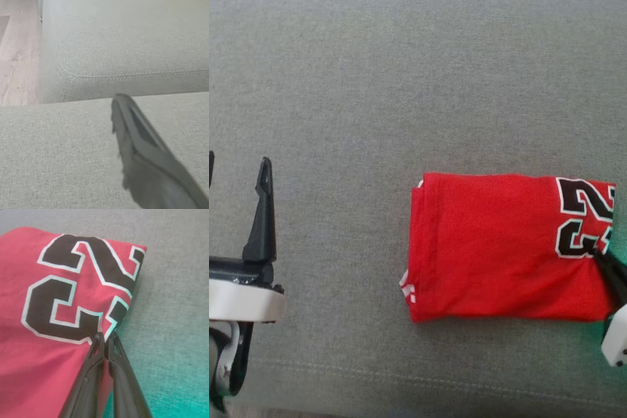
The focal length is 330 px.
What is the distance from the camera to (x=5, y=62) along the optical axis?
5.033 feet

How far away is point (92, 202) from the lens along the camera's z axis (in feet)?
0.997

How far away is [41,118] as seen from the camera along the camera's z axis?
43.8cm

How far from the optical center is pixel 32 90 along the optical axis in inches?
50.63

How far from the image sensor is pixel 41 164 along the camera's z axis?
34.8 centimetres

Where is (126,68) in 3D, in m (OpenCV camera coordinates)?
(0.041, -0.072, 0.657)

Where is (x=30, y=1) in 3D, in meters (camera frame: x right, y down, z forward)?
(-0.632, -0.888, 2.713)

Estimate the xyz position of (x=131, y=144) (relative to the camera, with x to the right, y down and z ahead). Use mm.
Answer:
(7, 10, 87)

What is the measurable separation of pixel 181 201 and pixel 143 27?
0.743m

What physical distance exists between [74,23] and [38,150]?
57.1 cm

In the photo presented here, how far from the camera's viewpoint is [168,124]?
0.416 m

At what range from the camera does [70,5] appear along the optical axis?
1.043 metres

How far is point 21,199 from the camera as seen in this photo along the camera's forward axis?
0.304 meters

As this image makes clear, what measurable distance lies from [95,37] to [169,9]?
0.286 m

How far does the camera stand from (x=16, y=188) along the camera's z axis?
318 millimetres

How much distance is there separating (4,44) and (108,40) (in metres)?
1.184
